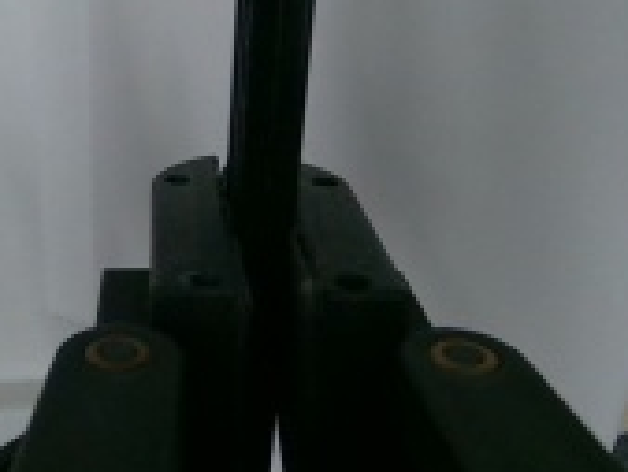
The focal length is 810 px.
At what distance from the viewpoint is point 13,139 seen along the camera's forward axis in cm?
17.7

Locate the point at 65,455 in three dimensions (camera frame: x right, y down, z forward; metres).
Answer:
(-0.018, 0.016, 0.058)

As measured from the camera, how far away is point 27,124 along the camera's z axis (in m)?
0.176

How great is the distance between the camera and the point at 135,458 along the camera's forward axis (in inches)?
2.30

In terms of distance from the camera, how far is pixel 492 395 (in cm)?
7.1

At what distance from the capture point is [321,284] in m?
0.078

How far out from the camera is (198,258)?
0.081 m

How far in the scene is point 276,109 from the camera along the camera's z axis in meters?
0.083

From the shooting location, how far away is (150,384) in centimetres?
6.6

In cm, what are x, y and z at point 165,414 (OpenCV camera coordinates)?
(-1.2, 1.4, 6.3)

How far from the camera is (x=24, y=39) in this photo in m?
0.169
